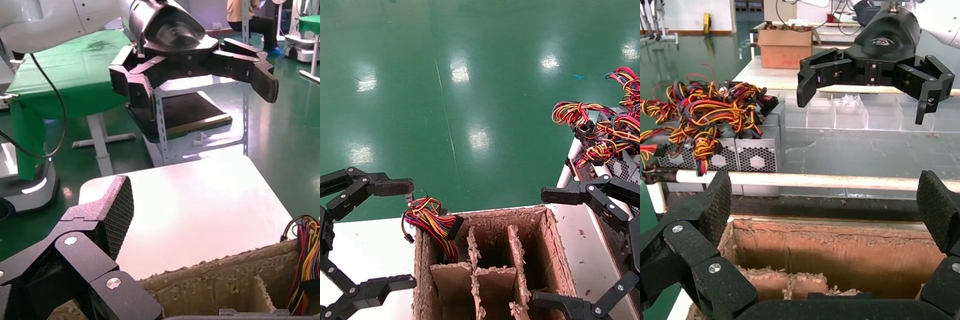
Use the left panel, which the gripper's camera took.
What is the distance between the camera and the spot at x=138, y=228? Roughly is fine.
35 inches
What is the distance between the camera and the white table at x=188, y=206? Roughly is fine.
37 inches
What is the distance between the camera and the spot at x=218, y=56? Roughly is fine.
12 inches
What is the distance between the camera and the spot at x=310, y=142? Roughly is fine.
95 inches
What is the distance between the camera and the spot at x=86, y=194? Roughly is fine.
42 inches
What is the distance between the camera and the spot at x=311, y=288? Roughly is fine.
15 inches
